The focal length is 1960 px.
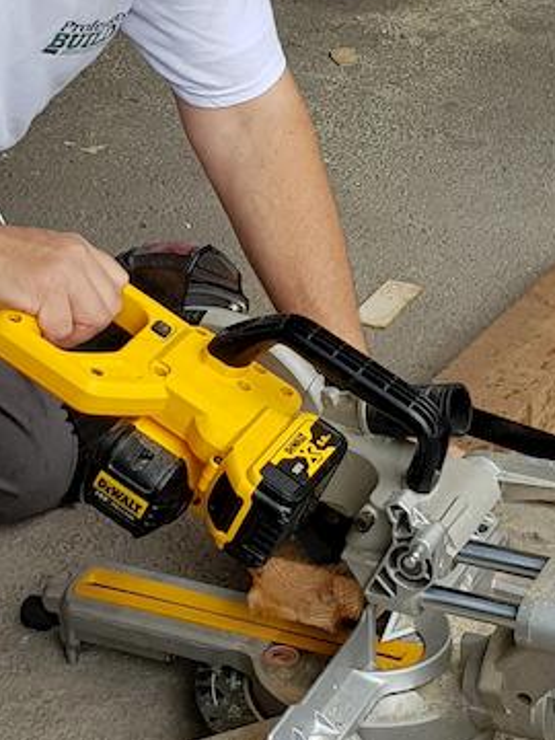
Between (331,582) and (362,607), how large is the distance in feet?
0.21

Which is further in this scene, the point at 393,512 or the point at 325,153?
the point at 325,153

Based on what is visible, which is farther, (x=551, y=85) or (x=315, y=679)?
(x=551, y=85)

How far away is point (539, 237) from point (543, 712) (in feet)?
4.88

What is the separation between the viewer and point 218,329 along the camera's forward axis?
2.28m

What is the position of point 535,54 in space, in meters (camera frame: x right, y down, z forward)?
(0.57, -0.70, 4.29)

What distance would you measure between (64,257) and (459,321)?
1348mm

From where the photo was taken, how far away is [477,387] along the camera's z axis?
2.91 meters

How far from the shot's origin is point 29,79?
2.53 m

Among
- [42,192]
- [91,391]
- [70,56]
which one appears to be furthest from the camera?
[42,192]

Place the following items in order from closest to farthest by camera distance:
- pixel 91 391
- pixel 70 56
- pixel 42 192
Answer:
pixel 91 391
pixel 70 56
pixel 42 192

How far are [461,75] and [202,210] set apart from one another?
842 mm

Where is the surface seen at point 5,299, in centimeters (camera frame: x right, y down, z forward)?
(-29, -7, 207)

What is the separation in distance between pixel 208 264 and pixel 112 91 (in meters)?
1.37

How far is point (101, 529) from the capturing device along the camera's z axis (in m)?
2.86

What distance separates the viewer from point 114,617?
98.2 inches

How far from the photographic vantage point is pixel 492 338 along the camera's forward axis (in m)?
3.06

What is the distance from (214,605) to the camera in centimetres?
245

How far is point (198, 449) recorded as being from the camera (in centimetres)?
209

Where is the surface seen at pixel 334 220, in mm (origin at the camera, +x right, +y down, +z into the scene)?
(77, -201, 2648)

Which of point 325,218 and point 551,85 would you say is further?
point 551,85

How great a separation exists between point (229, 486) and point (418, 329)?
1.28 meters

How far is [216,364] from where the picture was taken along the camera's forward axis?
2107mm
